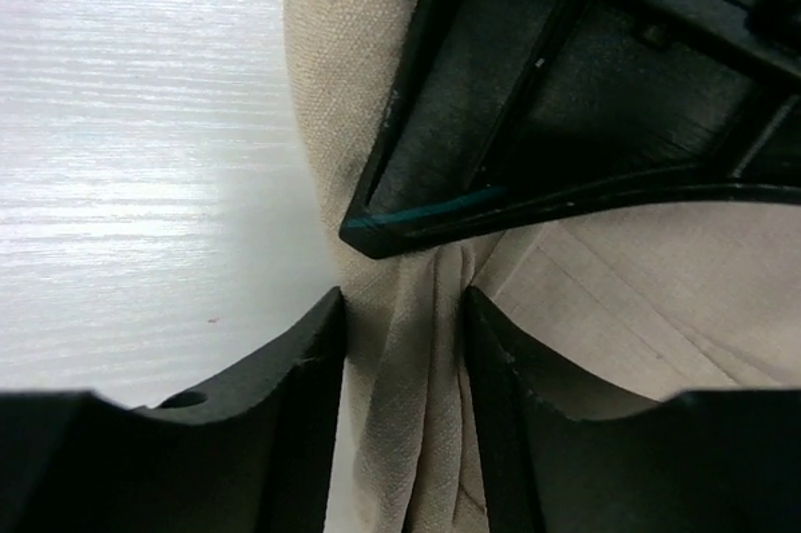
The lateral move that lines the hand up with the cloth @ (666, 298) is 84 mm to the right.
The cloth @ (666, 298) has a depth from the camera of 167 mm.
